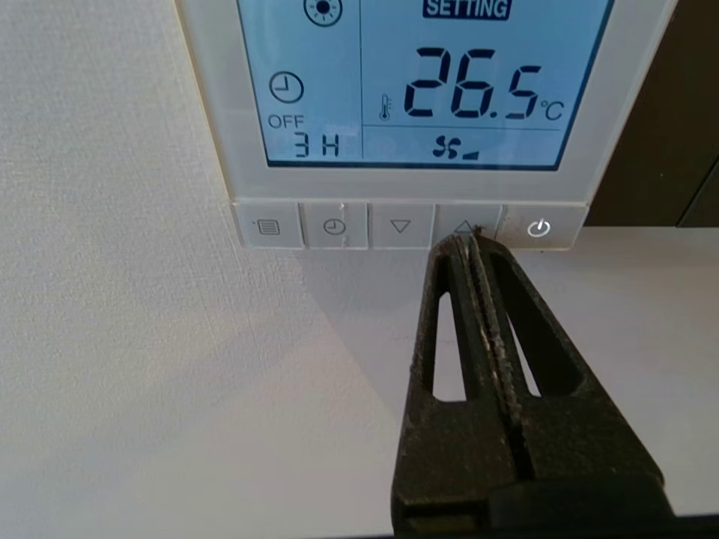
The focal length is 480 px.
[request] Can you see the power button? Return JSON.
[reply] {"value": true}
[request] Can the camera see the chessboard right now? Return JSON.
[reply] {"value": false}
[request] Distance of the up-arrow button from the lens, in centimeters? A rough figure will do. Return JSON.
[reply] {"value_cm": 11}
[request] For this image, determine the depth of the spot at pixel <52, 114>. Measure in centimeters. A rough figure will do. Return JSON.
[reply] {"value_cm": 12}
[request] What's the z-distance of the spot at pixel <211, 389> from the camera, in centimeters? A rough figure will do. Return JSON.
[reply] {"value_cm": 20}
